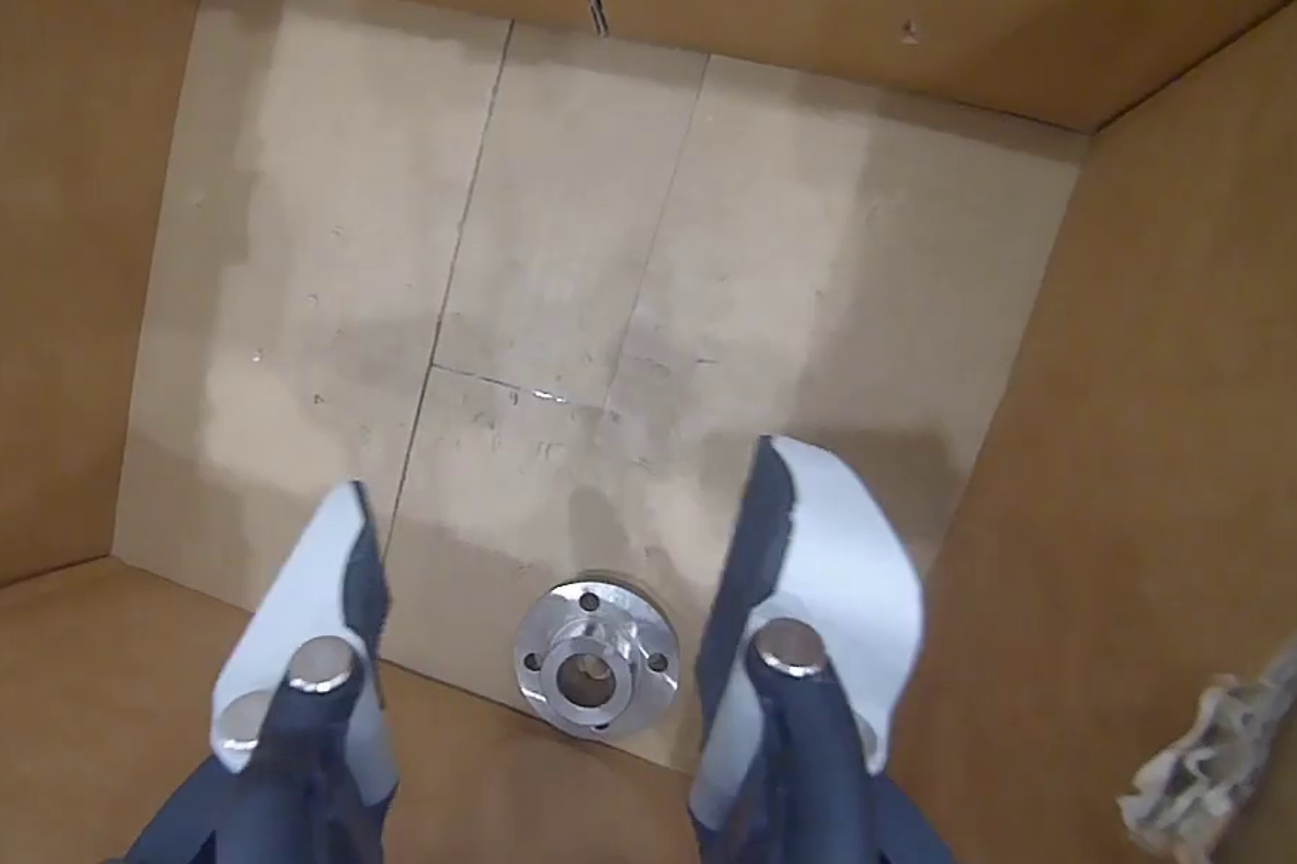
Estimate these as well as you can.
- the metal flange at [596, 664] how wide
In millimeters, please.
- Close to 56 millimeters.
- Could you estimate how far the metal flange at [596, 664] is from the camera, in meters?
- It's about 0.238 meters away.
